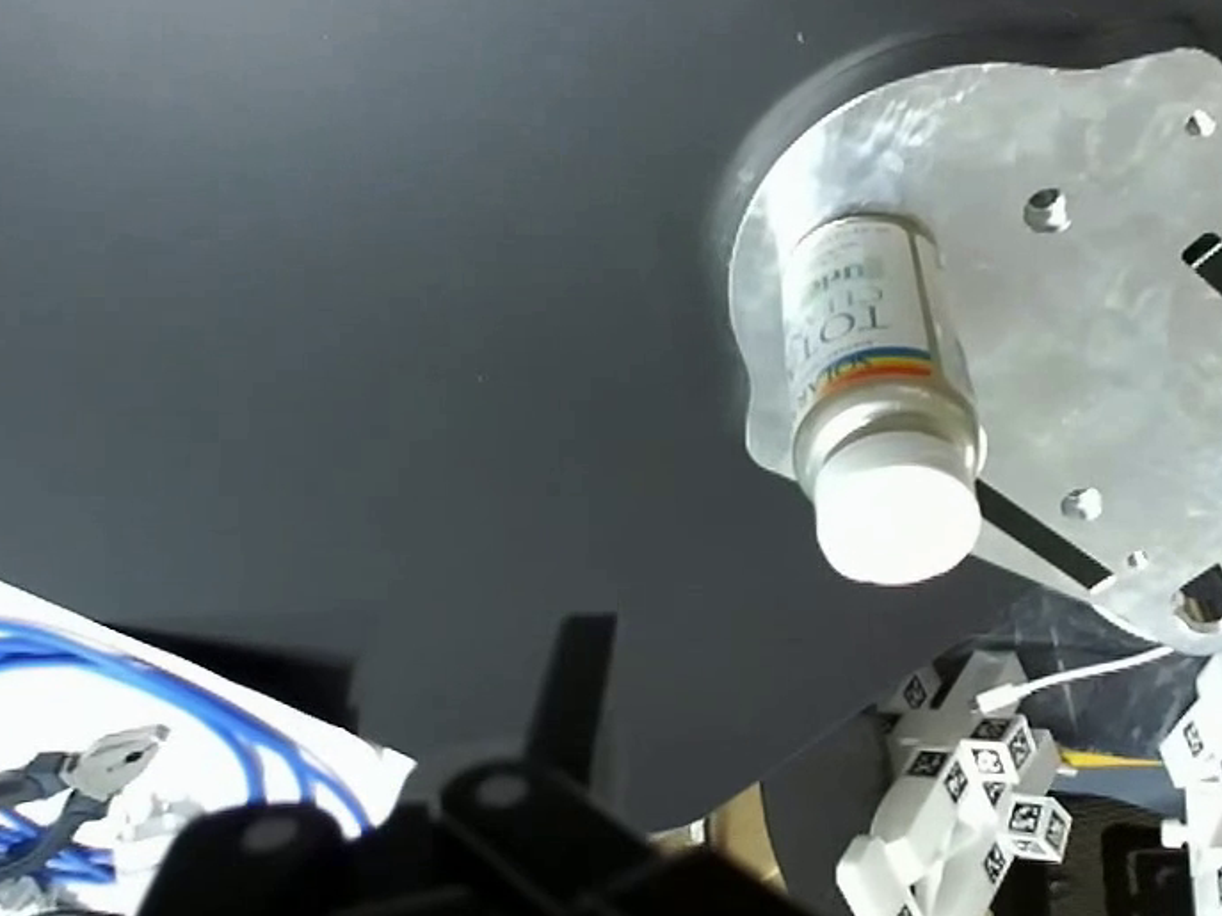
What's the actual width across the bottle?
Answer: Approximately 0.045 metres.
